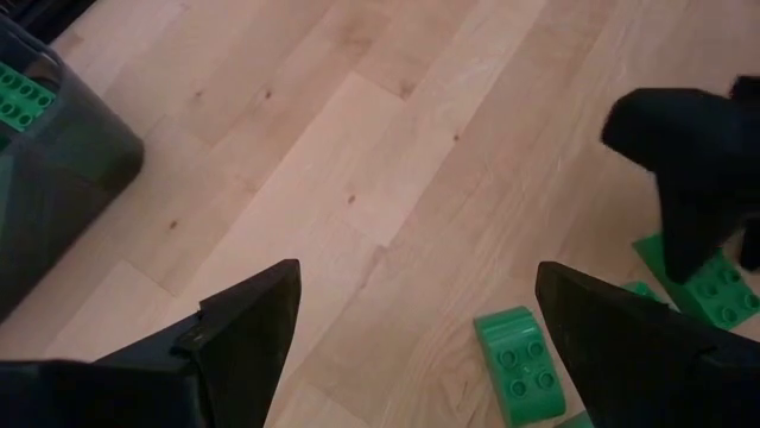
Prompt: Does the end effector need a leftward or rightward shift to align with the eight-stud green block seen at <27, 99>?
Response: Left

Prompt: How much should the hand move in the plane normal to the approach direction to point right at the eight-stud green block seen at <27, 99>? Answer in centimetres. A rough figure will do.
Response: 24 centimetres to the left and 4 centimetres up

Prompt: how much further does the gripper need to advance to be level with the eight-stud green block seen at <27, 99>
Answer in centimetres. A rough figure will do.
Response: 16 centimetres

